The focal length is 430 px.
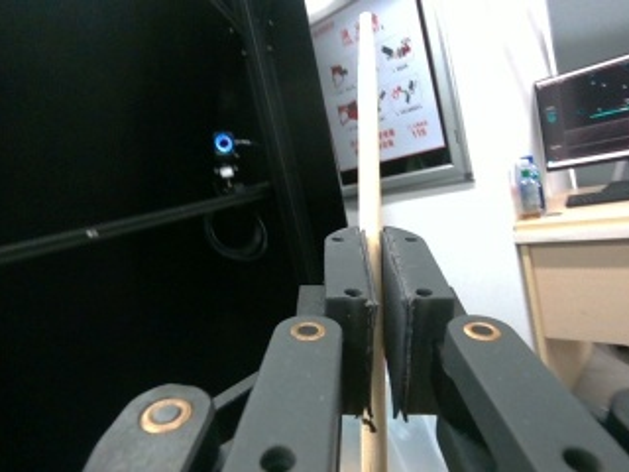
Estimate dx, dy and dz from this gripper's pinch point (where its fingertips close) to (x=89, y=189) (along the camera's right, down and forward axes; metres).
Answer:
(-0.663, -0.140, 1.151)

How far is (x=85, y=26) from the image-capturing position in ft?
4.20

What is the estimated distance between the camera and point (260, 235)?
5.493ft

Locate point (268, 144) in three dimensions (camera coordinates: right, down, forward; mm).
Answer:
(-171, -343, 1614)

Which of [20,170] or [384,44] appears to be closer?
[20,170]

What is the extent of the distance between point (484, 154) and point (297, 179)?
2.255 ft

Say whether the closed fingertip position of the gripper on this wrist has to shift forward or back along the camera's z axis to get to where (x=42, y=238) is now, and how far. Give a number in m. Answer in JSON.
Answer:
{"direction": "forward", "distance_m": 1.051}

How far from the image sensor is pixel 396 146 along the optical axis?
158.6cm

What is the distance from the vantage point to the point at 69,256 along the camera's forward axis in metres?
1.23

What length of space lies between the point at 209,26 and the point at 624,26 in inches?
63.60

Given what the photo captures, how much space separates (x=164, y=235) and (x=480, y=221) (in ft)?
3.50

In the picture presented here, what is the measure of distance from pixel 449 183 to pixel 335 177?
1.388ft

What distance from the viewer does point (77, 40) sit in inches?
49.85

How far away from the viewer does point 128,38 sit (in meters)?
1.37

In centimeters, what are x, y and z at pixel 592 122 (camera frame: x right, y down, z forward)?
(100.8, -41.0, 149.0)

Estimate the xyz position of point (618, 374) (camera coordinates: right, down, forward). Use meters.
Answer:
(1.202, 0.549, 1.621)

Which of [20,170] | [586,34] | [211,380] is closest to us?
[20,170]

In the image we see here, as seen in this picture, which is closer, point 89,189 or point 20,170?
point 20,170

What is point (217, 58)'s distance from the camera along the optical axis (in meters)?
1.57

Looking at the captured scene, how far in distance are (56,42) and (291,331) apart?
147.4 centimetres

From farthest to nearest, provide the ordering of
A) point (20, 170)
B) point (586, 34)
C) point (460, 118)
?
point (586, 34)
point (460, 118)
point (20, 170)

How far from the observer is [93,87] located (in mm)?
1289

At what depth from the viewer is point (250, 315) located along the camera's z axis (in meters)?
1.64

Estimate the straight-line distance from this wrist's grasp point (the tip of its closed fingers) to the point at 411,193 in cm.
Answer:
154.8

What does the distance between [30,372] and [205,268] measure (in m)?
0.57

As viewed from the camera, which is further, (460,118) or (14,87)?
(460,118)

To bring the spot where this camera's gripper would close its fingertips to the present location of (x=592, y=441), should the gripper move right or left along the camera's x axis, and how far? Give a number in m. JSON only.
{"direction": "right", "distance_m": 0.017}
